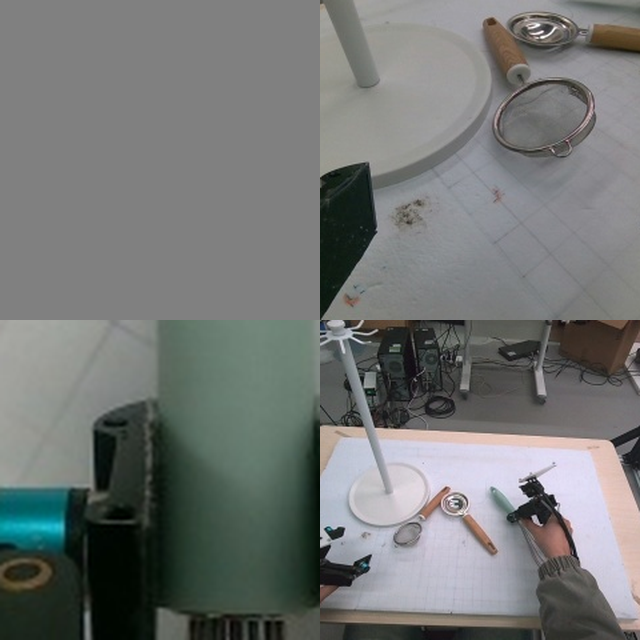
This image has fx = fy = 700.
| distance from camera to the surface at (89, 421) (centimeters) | 12.3 |
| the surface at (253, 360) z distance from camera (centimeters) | 8.8 |
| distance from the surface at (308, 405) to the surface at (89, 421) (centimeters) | 4.5 |
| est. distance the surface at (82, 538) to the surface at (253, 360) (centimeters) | 3.1 |
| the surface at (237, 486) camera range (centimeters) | 8.8 |
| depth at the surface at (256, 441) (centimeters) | 8.8 |
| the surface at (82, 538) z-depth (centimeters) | 8.2 |
